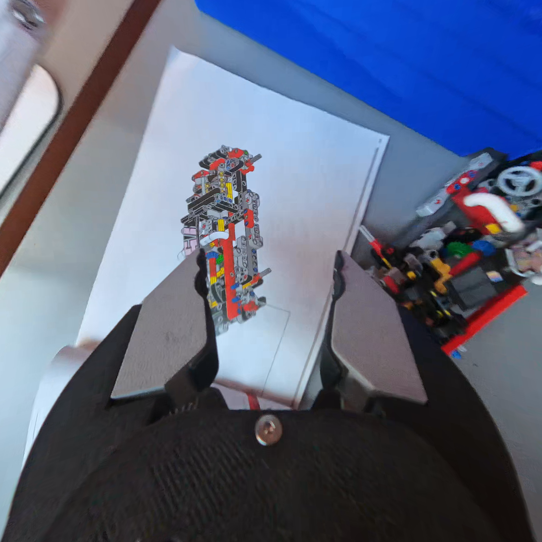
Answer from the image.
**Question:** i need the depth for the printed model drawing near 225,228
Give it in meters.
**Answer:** That's 0.193 m.

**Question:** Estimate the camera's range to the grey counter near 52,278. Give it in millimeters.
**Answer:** 186 mm.

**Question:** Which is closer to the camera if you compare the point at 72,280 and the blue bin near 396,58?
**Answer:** the blue bin near 396,58

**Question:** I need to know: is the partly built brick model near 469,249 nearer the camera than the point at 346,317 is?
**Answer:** Nope.

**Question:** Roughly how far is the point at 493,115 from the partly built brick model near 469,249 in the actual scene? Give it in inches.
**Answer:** I'd say 3.6 in.

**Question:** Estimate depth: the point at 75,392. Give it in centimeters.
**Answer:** The point at 75,392 sits about 6.0 cm away.

